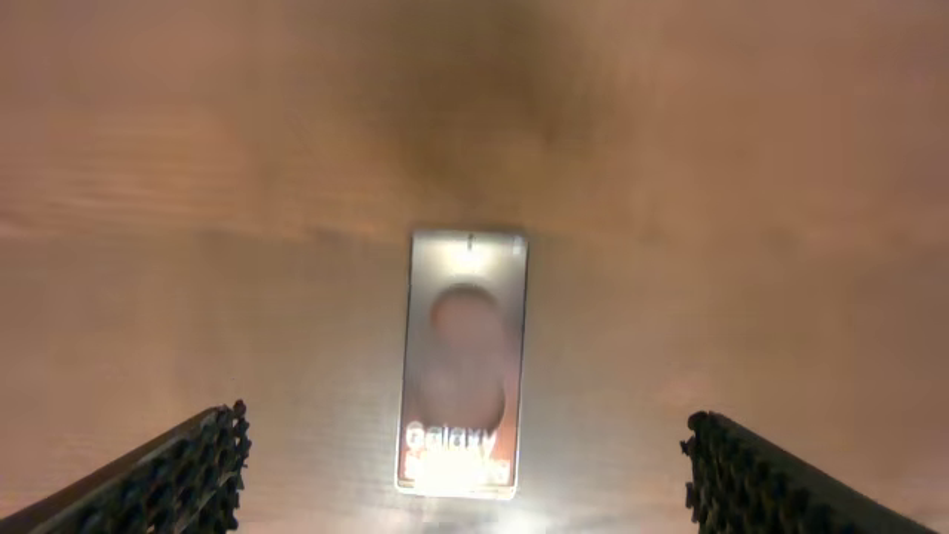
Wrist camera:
Q1. How far is the phone at (464, 349) beyond where the jaws currently end, along the gripper axis (mm)? Digits only.
A1. 187

Q2. Need the left-right offset of the phone at (464, 349) wrt the fingertips. [mm] Digits only. Use signs: + is right.
A2. -8

